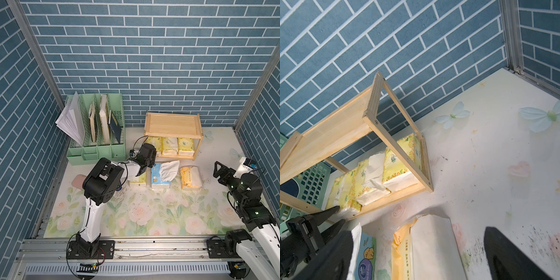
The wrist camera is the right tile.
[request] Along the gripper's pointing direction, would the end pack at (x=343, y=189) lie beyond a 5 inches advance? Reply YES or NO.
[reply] YES
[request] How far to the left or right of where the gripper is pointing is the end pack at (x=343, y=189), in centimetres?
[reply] 20.6 centimetres to the left, roughly.
